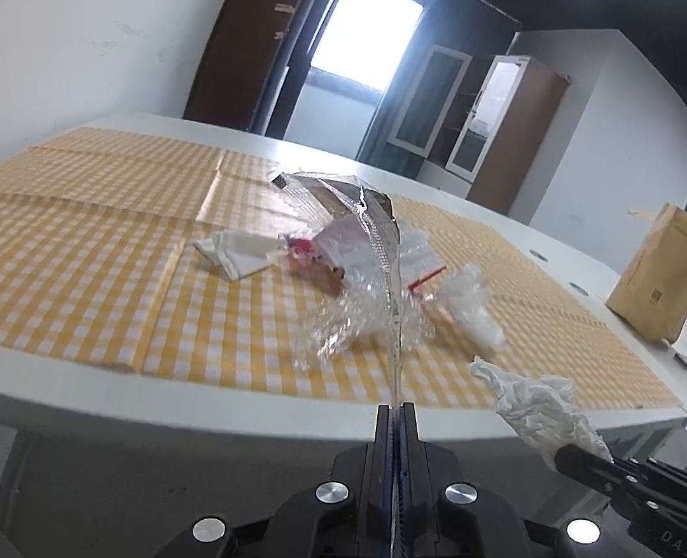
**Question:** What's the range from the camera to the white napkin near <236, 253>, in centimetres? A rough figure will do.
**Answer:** 38cm

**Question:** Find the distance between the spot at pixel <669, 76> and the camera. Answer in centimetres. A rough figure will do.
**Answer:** 208cm

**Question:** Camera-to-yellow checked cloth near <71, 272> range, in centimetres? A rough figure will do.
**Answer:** 29cm

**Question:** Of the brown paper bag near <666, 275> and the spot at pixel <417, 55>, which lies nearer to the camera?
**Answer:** the brown paper bag near <666, 275>

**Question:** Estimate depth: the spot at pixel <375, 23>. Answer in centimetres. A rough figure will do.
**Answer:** 322cm

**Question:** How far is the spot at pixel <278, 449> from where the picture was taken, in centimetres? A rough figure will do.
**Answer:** 22cm

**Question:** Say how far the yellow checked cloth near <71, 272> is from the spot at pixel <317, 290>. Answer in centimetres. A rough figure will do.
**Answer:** 25cm

